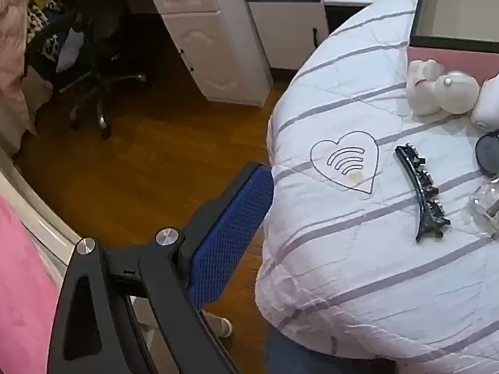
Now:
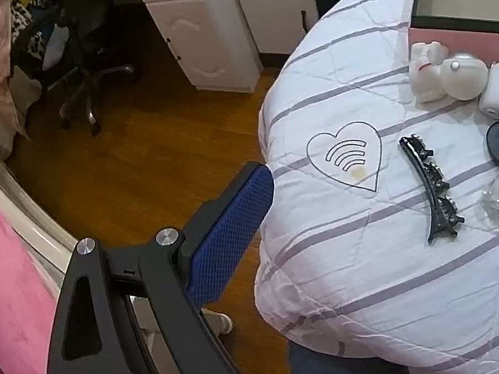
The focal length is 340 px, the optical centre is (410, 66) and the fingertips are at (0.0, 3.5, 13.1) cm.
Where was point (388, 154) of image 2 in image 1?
[384, 161]
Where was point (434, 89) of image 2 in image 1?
[429, 104]
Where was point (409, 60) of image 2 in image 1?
[407, 76]
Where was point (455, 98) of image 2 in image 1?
[448, 112]
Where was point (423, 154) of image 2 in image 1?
[416, 161]
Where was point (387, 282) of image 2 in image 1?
[376, 276]
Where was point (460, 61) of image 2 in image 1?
[453, 78]
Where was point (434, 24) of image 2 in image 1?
[432, 43]
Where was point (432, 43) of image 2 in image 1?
[428, 61]
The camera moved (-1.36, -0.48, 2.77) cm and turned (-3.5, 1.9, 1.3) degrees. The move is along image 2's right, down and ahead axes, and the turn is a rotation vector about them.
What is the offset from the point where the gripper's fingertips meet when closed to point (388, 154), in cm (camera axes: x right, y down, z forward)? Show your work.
In image 1: (384, 161)
Lens distortion: too large to triangulate
Estimated depth ≈ 27.8 cm
Right of the camera ≈ -1.8 cm
Down from the camera ≈ 7.4 cm
From the fingertips = (right, down, depth) − fingertips = (-1.8, 7.4, 27.8) − (0.0, 3.5, 13.1) = (-1.8, 3.9, 14.7) cm
Is that point where the fingertips would close? no
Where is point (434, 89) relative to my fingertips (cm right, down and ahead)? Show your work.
In image 1: (429, 104)
Lens distortion: small
With the camera's turn undone = (429, 104) rotated by (3.5, -1.9, -1.3) degrees = (418, 83)
Shift in x = 418 − 434 = -16 px
Pixels from centre = 418 − 410 = 8 px
Depth = (focal length × move right − pixels from centre × move ahead) ÷ shift = (340 × (-1.36) − 8 × 2.77) ÷ (-16) = (-462.4 − 22.16) ÷ (-16) = -484.56 ÷ (-16) = 30.3 cm
Right of the camera = (x − centre x) × depth ÷ focal length = (434 − 410) × 30.3 ÷ 340 = 2.1 cm
Down from the camera = (y − centre y) × depth ÷ focal length = (89 − 66) × 30.3 ÷ 340 = 2.0 cm
From the fingertips = (right, down, depth) − fingertips = (2.1, 2.0, 30.3) − (0.0, 3.5, 13.1) = (2.1, -1.5, 17.2) cm
Is that point where the fingertips would close? no
